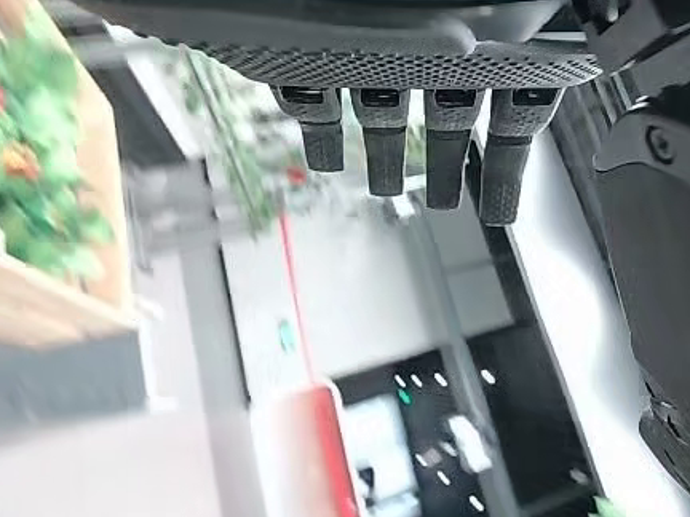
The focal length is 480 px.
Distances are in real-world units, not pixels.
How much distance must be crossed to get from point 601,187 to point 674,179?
0.016m

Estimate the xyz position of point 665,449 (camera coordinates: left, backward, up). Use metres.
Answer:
(-0.063, -0.091, -0.038)

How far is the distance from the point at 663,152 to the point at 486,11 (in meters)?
0.033

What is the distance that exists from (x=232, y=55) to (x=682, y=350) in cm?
8.6

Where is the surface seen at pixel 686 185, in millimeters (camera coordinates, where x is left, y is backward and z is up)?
(-46, -60, 10)

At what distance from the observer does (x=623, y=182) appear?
72mm

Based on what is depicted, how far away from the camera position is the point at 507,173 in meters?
0.160

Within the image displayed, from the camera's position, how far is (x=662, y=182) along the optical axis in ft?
0.211

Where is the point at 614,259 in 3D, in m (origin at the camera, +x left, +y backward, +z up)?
(-0.049, -0.083, 0.000)

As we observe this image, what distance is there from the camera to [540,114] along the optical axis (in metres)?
0.130

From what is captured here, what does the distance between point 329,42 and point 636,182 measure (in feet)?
0.164

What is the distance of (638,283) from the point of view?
0.258ft

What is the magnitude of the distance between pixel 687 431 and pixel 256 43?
0.308 ft

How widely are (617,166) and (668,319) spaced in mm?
26

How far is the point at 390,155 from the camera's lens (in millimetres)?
166

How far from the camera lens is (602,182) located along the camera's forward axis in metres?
0.077

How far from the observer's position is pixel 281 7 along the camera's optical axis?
0.181 feet

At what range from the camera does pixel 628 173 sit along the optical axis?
0.070 meters
